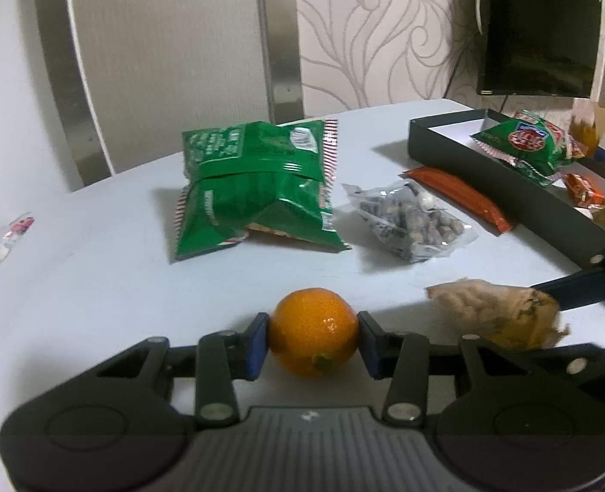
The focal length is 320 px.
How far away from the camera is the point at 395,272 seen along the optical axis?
0.208m

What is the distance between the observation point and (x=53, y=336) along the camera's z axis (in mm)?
177

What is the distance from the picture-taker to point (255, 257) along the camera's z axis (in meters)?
0.229

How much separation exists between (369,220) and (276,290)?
7.8 centimetres

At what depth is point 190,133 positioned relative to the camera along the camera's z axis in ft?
0.788

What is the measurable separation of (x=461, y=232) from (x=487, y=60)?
2.017 feet

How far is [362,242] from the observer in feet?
0.764

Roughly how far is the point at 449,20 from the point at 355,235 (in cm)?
66.8

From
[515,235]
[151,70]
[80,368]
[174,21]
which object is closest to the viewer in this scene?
[80,368]

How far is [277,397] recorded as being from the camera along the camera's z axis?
149 mm

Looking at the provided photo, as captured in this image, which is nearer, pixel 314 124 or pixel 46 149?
pixel 314 124

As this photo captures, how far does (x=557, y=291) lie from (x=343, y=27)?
568 mm

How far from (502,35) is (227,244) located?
77.9 cm

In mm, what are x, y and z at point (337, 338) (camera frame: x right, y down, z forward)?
(14, 38, 129)

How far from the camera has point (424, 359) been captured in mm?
86

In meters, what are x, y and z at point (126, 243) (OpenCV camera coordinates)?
(-0.155, -0.002, 0.253)

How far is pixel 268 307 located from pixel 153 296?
0.274 ft

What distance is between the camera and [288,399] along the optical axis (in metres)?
0.148

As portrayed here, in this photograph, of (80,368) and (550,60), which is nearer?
(80,368)

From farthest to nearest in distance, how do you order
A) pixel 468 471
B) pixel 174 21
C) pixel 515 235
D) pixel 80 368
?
1. pixel 174 21
2. pixel 515 235
3. pixel 80 368
4. pixel 468 471

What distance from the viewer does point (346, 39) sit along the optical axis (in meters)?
0.510

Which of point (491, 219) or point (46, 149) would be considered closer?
point (491, 219)

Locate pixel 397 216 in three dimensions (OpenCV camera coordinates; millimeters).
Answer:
(63, -20, 206)
